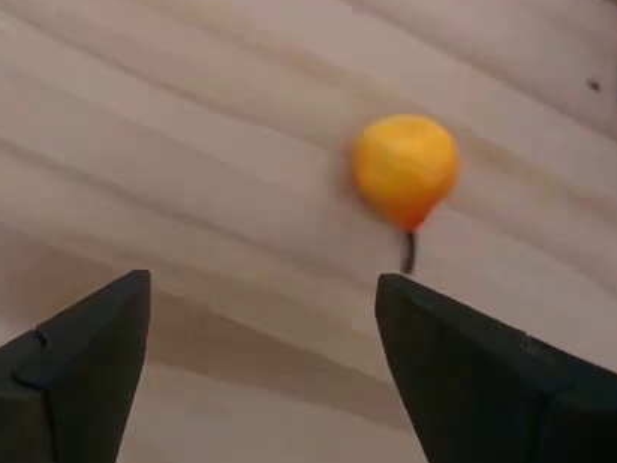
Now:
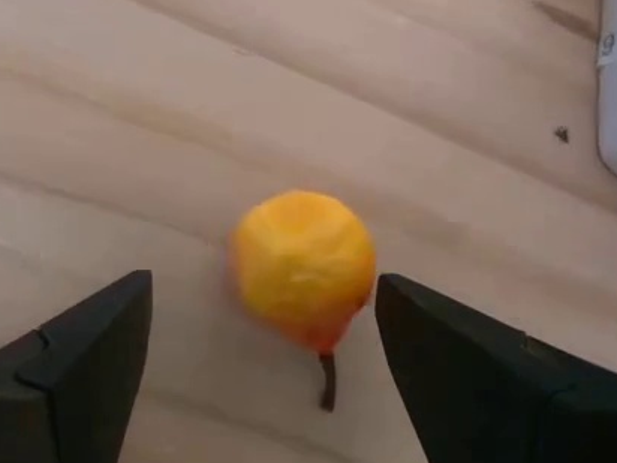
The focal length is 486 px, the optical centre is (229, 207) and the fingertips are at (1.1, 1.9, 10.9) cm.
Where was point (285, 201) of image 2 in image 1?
[397, 120]
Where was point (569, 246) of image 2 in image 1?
[591, 170]
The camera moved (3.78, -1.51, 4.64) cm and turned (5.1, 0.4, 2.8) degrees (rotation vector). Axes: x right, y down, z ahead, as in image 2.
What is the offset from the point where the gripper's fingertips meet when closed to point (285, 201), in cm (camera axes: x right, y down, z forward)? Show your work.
In image 1: (397, 120)
Lens distortion: small
With the camera's turn undone = (397, 120) rotated by (-5.1, -0.4, -2.8) degrees = (388, 156)
Disparity in x = 388 − 285 = 103 px
Pixels from centre = 388 − 229 = 159 px
Depth = (focal length × move right − pixels from centre × move ahead) ÷ disparity = (486 × 3.78 − 159 × 4.64) ÷ 103 = (1837.08 − 737.76) ÷ 103 = 1099.32 ÷ 103 = 10.7 cm
Right of the camera = (x − centre x) × depth ÷ focal length = (285 − 229) × 10.7 ÷ 486 = 1.2 cm
Down from the camera = (y − centre y) × depth ÷ focal length = (201 − 207) × 10.7 ÷ 486 = -0.1 cm
From the fingertips = (right, down, depth) − fingertips = (1.2, -0.1, 10.7) − (1.1, 1.9, 10.9) = (0.1, -2.0, -0.2) cm
If I closed now, would that point be between the fingertips? no
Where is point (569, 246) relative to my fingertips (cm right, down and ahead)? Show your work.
In image 1: (591, 170)
Lens distortion: small
With the camera's turn undone = (591, 170) rotated by (-5.1, -0.4, -2.8) degrees = (583, 196)
Disparity in y = 196 − 246 = -50 px
Pixels from centre = 196 − 207 = -11 px
Depth = (focal length × move down − pixels from centre × move ahead) ÷ disparity = (486 × (-1.51) − (-11) × 4.64) ÷ (-50) = (-733.86 − (-51.04)) ÷ (-50) = -682.82 ÷ (-50) = 13.7 cm
Right of the camera = (x − centre x) × depth ÷ focal length = (569 − 229) × 13.7 ÷ 486 = 9.6 cm
Down from the camera = (y − centre y) × depth ÷ focal length = (246 − 207) × 13.7 ÷ 486 = 1.1 cm
From the fingertips = (right, down, depth) − fingertips = (9.6, 1.1, 13.7) − (1.1, 1.9, 10.9) = (8.5, -0.8, 2.8) cm
If I closed now, would that point be between the fingertips? no
